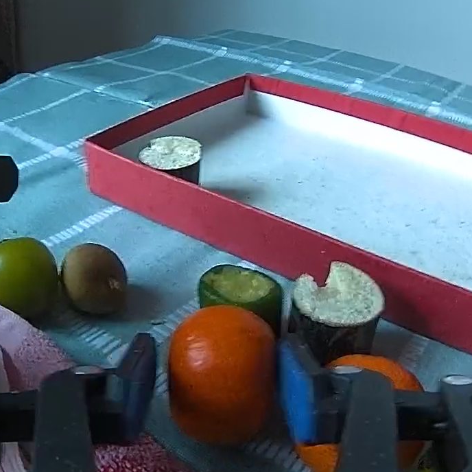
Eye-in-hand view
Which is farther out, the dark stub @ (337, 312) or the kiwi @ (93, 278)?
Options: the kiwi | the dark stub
the kiwi
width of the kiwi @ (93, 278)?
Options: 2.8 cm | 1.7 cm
2.8 cm
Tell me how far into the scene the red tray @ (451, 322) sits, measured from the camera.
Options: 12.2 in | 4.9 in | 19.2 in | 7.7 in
7.7 in
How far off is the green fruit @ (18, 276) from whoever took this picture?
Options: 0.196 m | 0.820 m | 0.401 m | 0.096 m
0.196 m
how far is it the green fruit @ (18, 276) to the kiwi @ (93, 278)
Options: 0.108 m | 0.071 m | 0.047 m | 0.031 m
0.031 m
